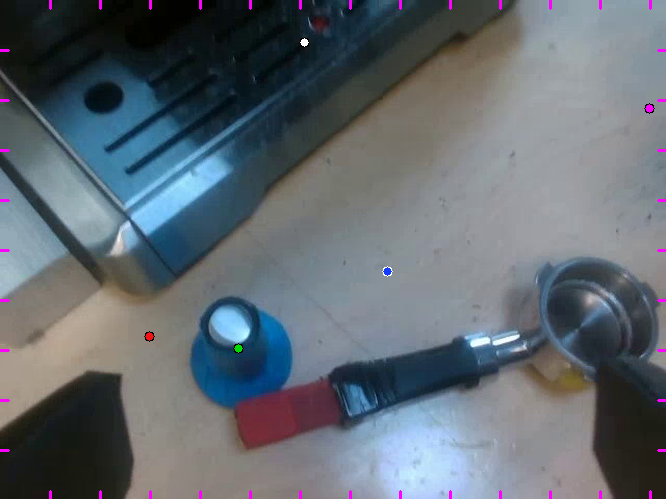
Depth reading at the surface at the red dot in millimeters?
Its depth is about 326 mm.
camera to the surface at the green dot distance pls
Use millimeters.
Approximately 259 mm.
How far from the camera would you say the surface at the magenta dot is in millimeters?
Somewhere near 391 mm.
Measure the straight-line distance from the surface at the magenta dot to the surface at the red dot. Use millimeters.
It's about 324 mm.
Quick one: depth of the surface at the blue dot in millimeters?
About 345 mm from the camera.
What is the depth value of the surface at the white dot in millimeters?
323 mm.
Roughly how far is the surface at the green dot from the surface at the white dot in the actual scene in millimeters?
Close to 163 mm.
